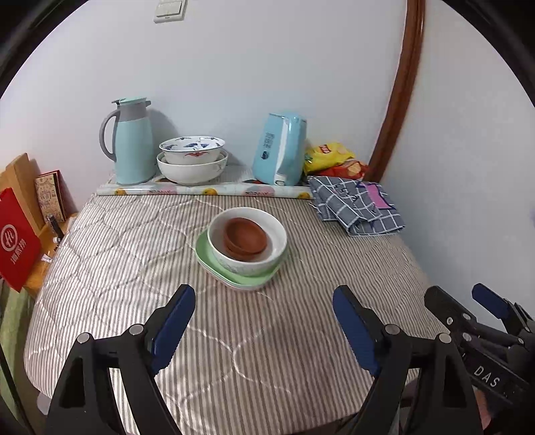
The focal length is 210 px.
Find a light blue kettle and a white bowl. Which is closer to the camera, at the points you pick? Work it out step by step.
Light blue kettle: at (279, 156), depth ≈ 50.3 cm
White bowl: at (279, 243), depth ≈ 32.8 cm
Comparison: 32.8 < 50.3
Answer: white bowl
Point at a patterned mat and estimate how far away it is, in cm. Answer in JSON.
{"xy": [207, 191], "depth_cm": 48.7}
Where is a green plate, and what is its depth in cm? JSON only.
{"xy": [206, 253], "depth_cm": 33.4}
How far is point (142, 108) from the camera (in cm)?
39.2
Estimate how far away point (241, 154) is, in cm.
64.6
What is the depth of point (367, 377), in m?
0.23
